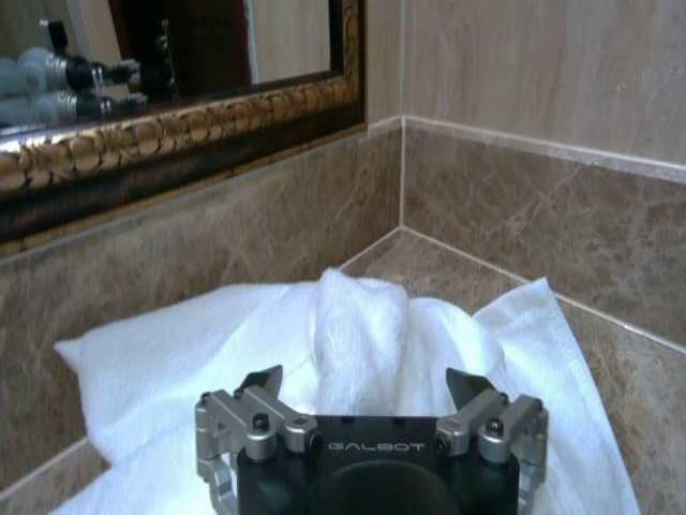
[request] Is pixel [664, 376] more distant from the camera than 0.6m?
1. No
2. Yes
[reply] 1
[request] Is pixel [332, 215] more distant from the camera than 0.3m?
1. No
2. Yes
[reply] 2
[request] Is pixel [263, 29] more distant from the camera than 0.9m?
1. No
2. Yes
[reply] 1
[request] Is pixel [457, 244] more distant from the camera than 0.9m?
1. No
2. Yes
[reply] 1
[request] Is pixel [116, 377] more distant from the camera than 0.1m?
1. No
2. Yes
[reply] 2
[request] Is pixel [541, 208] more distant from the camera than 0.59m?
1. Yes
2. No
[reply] 2
